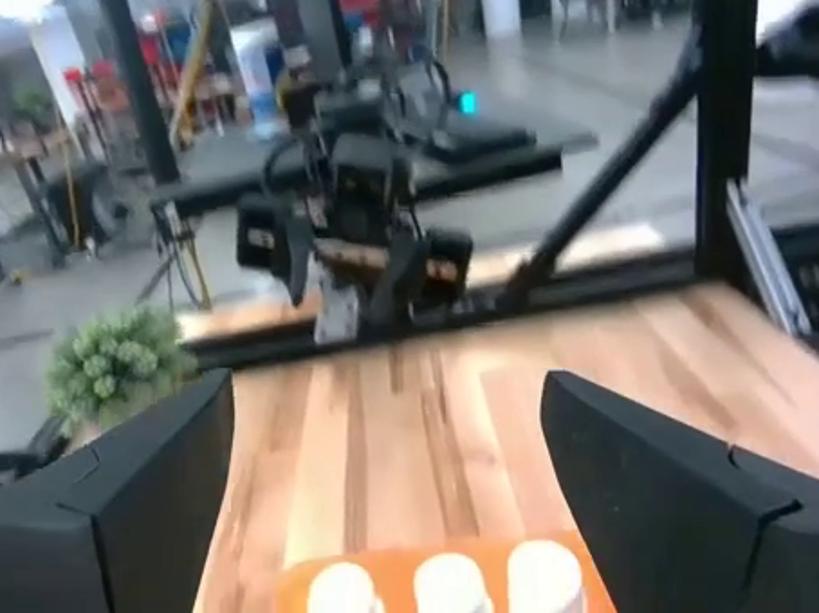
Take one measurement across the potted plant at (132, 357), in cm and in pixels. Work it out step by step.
Real span ≈ 14.1 cm
Opposite edges: (49, 401), (179, 333)
Span in the image = √((179 − 49)² + (401 − 333)²) = 147 px
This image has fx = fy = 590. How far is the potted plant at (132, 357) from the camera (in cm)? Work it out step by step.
Distance from the camera = focal length × real span ÷ span in the image = 590 × 14.1 ÷ 147 = 56.6 cm
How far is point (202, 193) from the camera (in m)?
1.085
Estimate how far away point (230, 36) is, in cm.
137.6
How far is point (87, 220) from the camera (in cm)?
421.7
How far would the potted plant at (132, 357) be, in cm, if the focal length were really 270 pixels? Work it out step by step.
Distance from the camera = focal length × real span ÷ span in the image = 270 × 14.1 ÷ 147 = 25.9 cm
